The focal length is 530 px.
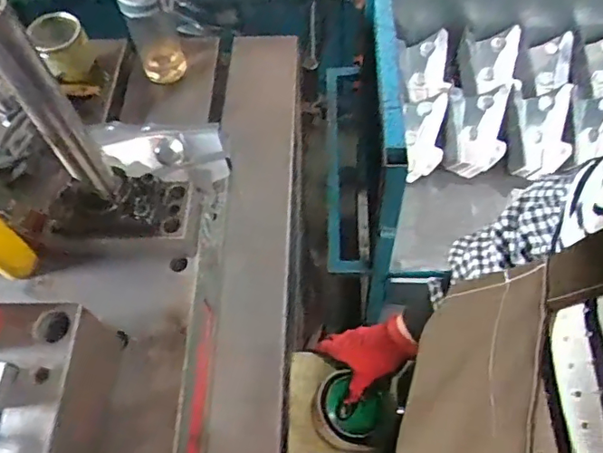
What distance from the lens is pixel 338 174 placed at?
1952 mm

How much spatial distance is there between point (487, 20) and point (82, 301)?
4.049ft

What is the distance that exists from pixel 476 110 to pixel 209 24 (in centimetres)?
107.4

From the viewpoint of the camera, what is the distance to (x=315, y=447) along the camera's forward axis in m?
0.619

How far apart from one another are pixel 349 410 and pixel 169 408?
207 mm

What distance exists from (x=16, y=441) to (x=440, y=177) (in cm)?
106.7

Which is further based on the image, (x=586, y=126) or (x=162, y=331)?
(x=586, y=126)

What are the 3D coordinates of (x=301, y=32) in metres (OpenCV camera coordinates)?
(0.002, -0.752, 2.051)

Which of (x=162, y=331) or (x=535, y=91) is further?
(x=535, y=91)

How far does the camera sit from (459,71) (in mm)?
1351

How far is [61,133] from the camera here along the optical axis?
1.429ft

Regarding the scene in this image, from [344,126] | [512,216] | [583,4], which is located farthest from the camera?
[344,126]

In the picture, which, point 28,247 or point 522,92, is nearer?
point 28,247

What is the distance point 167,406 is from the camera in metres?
0.510

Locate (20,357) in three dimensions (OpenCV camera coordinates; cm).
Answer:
(-22.0, 10.2, 41.5)

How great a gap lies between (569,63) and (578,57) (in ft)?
0.112

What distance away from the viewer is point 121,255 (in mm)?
579

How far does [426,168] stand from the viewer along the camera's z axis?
1247mm

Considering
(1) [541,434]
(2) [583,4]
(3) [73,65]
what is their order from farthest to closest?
(2) [583,4], (3) [73,65], (1) [541,434]

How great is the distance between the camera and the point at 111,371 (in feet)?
1.630

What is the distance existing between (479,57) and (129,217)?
1.131 m

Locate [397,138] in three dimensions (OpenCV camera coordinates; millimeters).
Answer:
(158, -146, 875)

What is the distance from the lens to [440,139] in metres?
1.255
